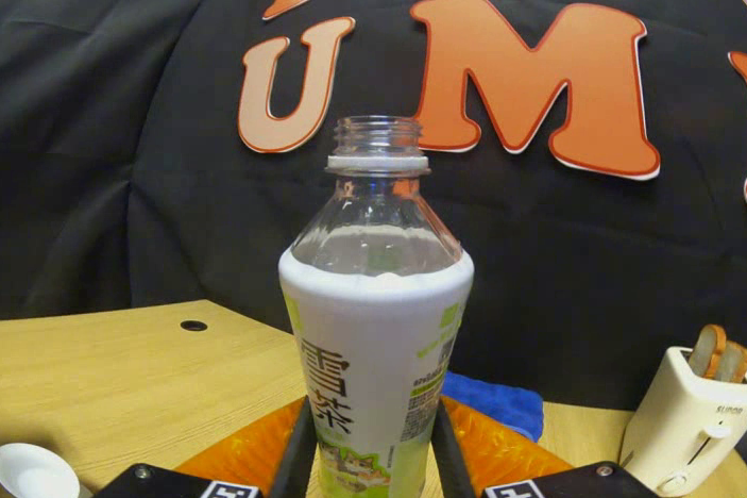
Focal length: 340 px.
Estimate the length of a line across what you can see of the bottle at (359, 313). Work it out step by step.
Physical size: about 4.4 cm
Edge pixels: (284, 295), (454, 336)
Apparent size = sqrt((454 - 284)^2 + (336 - 295)^2) = 175 px
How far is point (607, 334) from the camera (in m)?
0.353
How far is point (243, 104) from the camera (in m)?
0.613
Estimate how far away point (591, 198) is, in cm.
34.2
